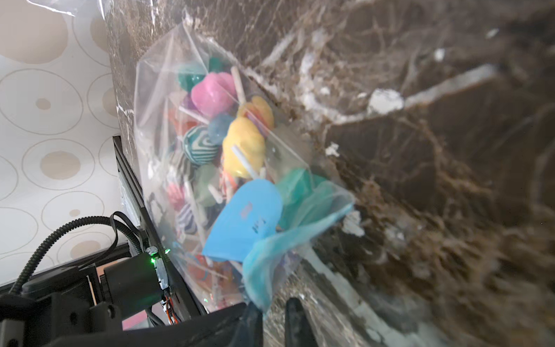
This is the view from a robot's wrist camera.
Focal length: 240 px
Query: Checking: how far is the surface at (26, 123) from my camera right now, in cm?
Result: approx. 38.3 cm
Query: Work out how far the surface at (226, 155) is from the camera's viewpoint. In cm, please.
Result: approx. 10.4 cm
Query: The surface at (552, 84) is it farther from camera than the surface at (256, 44)? Return a boolean.
Result: false
Query: Checking: how far is the surface at (473, 343) from my camera right now, in cm?
Result: approx. 6.3 cm
Query: Find the real distance, not the image one, between the surface at (256, 44) and the surface at (44, 131). In cm, please.
Result: approx. 49.7 cm
Query: Quick one: depth of the surface at (44, 131), in cm?
Result: approx. 40.3 cm
Query: Depth reading at the surface at (482, 124), in cm?
Result: approx. 5.4 cm
